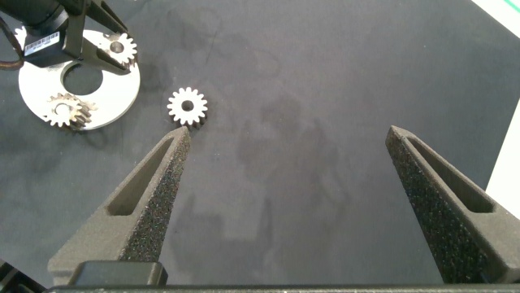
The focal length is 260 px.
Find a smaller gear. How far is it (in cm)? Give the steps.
Location: (119, 47)
Edge pixels: (105, 36), (136, 57)
Apparent span = sqrt((136 - 105)^2 + (57 - 36)^2) = 37 px
True span ≈ 4.7 cm
Depth = focal length * true span / apparent span = 260 * 4.7 / 37 = 33.0 cm
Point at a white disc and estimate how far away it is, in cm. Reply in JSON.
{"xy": [41, 80], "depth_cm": 33.0}
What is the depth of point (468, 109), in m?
0.46
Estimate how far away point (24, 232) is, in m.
0.30
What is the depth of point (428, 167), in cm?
9.5
